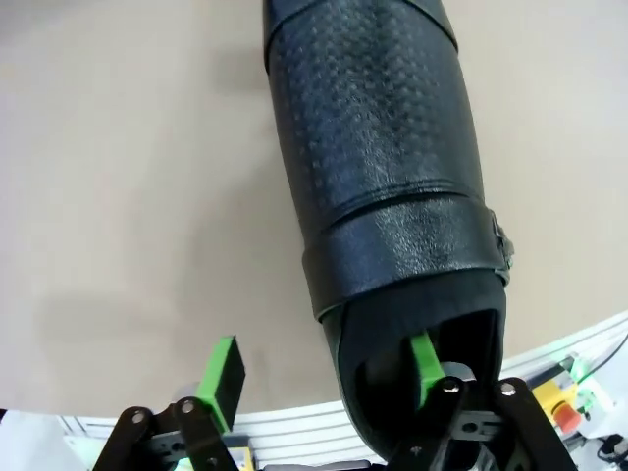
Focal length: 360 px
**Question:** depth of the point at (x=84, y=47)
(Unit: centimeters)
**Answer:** 13.1

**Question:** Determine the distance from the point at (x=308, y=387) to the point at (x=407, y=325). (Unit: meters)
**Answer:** 0.146

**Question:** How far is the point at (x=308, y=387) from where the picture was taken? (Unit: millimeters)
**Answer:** 225

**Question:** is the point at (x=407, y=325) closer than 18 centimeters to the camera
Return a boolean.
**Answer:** true

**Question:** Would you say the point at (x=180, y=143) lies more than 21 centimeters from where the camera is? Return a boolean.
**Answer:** false

